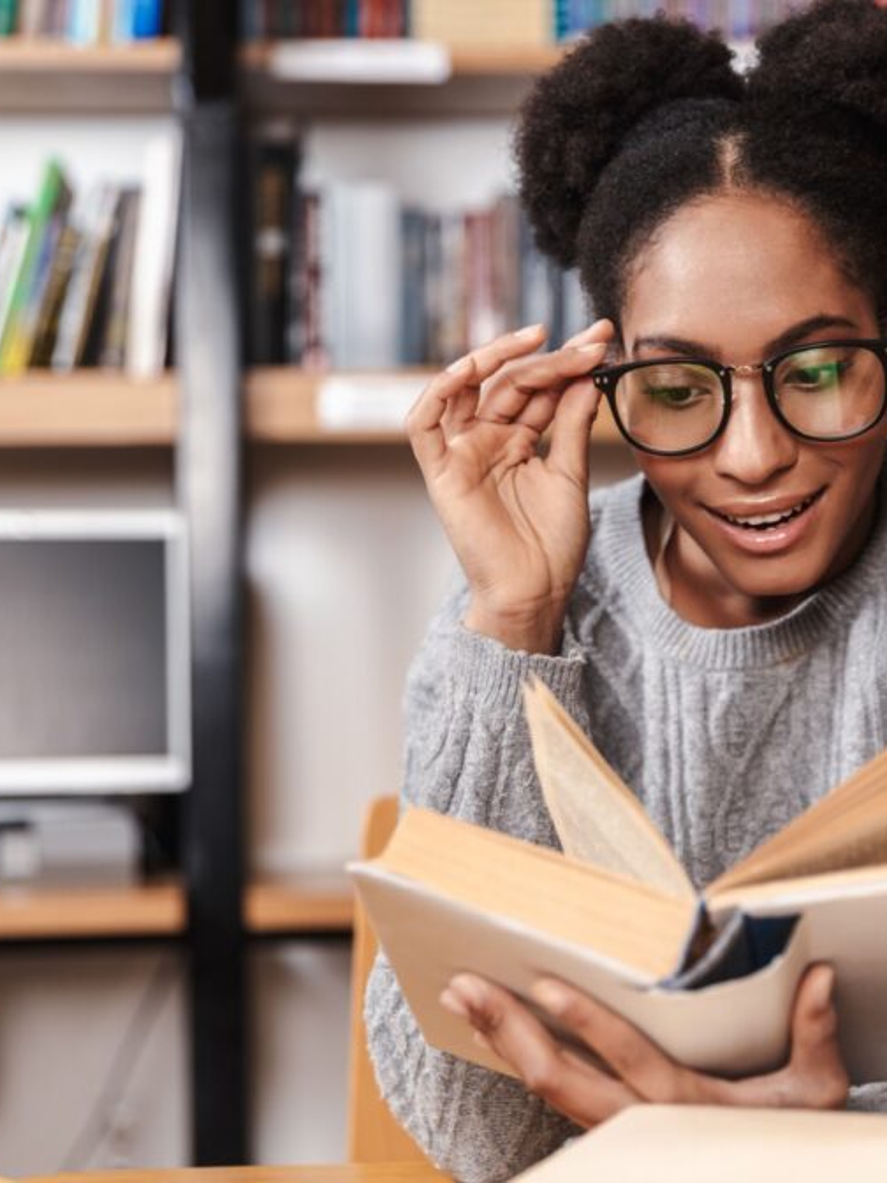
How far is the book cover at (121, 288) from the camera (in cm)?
249.8
